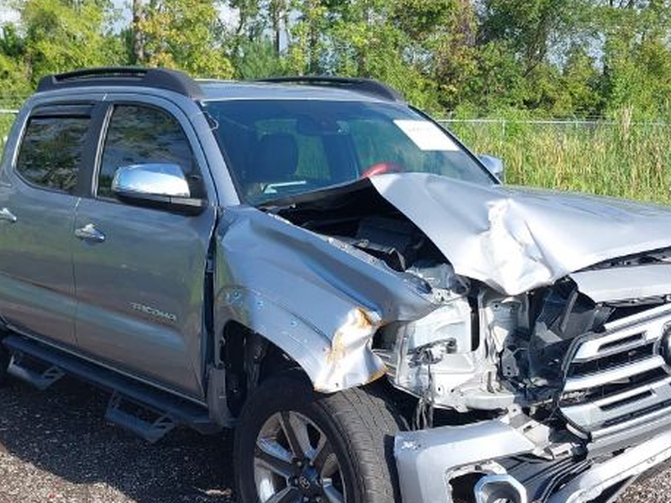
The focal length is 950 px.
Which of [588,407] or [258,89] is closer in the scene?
[588,407]

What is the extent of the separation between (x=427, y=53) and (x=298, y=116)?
90.6ft

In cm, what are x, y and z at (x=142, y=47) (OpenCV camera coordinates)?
(-619, -652, 3064)

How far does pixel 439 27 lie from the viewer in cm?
3084

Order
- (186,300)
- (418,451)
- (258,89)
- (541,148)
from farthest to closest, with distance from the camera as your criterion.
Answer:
(541,148)
(258,89)
(186,300)
(418,451)

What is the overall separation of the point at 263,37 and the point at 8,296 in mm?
24140

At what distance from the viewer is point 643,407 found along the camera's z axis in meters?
3.48

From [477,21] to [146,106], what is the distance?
33.4 meters

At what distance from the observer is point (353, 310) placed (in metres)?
3.31

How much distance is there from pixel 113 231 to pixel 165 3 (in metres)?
26.6

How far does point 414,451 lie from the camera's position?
313 centimetres

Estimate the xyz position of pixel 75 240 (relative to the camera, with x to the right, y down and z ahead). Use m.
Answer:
(-1.34, -0.06, 4.85)

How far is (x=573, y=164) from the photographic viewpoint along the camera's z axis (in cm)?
1750

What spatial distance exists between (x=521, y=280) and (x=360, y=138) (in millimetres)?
1835

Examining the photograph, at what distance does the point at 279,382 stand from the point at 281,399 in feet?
0.23

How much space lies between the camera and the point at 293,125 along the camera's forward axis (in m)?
4.77

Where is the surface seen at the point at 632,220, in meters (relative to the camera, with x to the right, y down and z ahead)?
(1.19, -0.12, 3.89)

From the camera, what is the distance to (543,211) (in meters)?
3.63

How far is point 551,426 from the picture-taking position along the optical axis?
11.1 feet

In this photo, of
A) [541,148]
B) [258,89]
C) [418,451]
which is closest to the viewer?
[418,451]

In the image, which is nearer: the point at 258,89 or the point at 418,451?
the point at 418,451

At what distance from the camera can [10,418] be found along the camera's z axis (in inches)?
224

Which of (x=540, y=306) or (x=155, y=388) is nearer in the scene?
(x=540, y=306)
